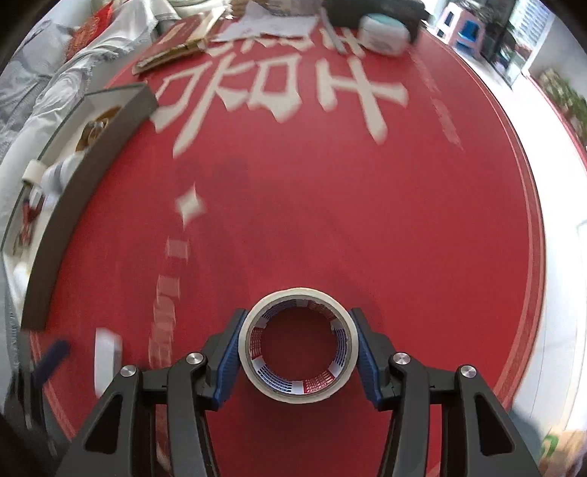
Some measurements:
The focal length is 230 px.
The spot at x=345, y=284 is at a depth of 13 cm.
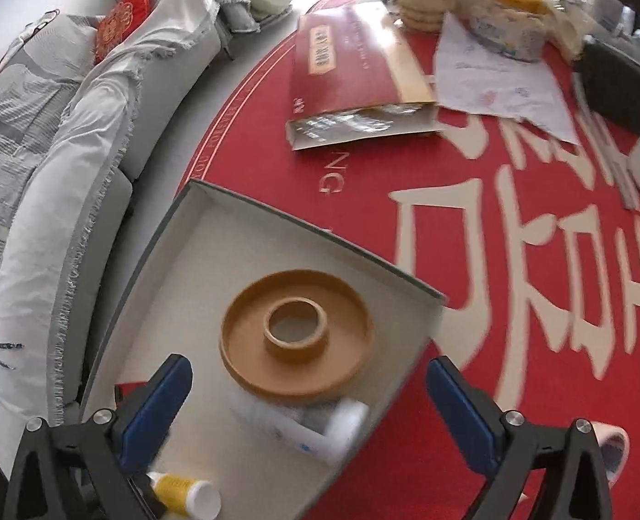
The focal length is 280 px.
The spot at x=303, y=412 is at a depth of 12 cm.
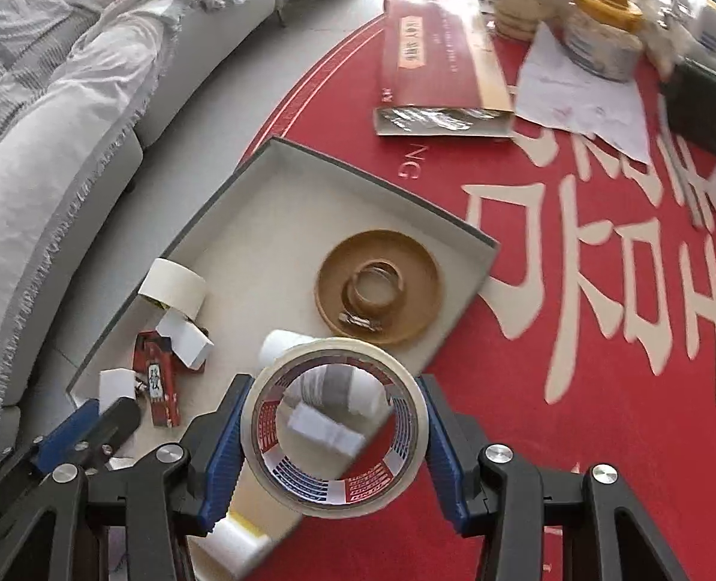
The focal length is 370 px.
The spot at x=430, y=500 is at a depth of 20 cm.
